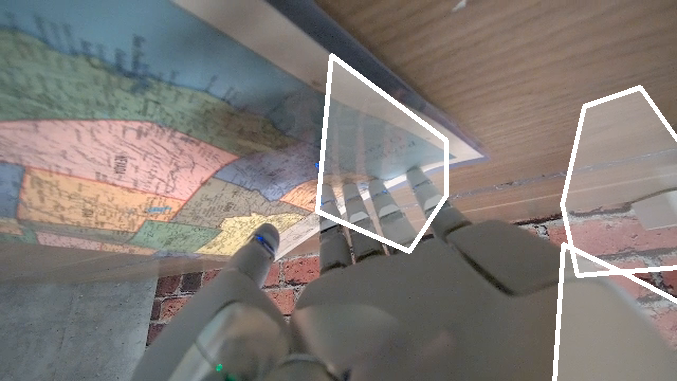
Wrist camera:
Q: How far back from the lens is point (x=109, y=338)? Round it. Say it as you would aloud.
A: Seventy-three centimetres.
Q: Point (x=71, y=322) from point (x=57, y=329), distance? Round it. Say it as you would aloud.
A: Three centimetres.
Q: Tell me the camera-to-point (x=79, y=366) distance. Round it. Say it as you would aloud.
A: Sixty-seven centimetres.
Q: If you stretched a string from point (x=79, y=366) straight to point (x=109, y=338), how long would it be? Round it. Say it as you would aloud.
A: Eight centimetres.
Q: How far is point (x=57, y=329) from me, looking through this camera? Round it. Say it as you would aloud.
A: Sixty-four centimetres.
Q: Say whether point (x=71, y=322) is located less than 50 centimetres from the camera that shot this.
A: No.
